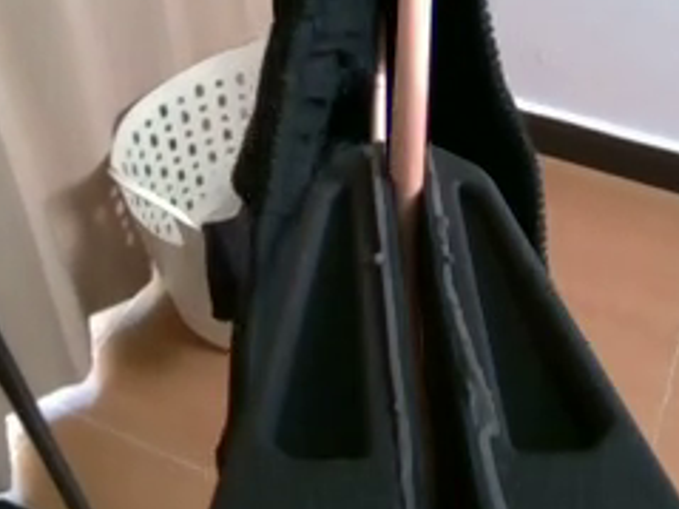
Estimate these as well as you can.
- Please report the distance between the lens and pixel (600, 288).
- ~1.53 meters
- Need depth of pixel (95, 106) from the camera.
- ~1.25 meters
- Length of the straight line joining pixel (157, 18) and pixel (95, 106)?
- ~0.16 meters
